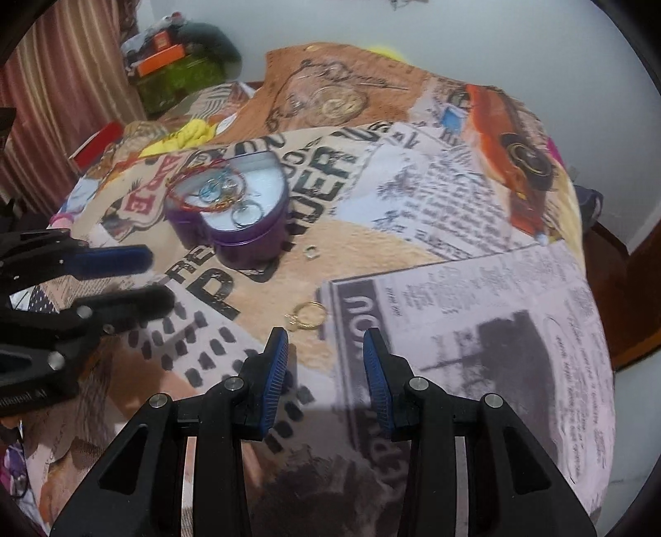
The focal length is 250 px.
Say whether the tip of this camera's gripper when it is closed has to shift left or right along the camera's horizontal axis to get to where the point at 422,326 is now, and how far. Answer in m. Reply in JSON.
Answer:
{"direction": "right", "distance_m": 0.057}

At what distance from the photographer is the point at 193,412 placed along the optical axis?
0.218 feet

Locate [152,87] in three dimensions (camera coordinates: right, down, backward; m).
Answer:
(-1.022, -1.117, -0.968)

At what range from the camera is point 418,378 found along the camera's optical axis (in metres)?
0.079

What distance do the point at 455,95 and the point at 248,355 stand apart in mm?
715

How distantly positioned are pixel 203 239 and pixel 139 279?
66mm

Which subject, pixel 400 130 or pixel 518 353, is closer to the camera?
pixel 518 353

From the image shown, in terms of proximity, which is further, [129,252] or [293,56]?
[293,56]

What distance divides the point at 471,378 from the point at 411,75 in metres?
0.706

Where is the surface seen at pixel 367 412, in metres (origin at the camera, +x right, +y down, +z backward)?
(0.022, 0.069, -0.111)

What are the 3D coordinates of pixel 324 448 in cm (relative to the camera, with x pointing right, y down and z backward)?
(0.1, 8.3, -10.0)

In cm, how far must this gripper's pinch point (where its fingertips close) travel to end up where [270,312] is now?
4.0

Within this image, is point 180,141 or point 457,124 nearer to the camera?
point 457,124

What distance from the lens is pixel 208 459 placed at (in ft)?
0.152

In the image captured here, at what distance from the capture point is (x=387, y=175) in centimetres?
21.9

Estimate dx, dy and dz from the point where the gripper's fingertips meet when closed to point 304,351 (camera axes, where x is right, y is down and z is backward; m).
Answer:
(-0.011, 0.006, -0.005)

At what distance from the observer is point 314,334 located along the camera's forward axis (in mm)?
141

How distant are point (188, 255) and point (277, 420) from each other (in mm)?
131

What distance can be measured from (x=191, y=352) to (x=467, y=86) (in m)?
0.798

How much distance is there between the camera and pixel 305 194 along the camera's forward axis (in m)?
0.221

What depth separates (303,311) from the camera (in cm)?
15.1

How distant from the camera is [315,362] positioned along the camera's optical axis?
13.0cm

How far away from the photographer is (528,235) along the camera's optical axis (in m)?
0.180

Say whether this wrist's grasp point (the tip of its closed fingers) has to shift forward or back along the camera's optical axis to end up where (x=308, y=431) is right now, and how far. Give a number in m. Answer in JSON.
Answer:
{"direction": "back", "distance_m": 0.023}

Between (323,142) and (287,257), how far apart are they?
139 millimetres

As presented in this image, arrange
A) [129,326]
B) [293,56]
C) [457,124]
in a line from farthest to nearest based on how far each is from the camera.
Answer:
[293,56] > [457,124] > [129,326]

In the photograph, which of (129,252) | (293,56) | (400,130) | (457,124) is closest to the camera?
(129,252)
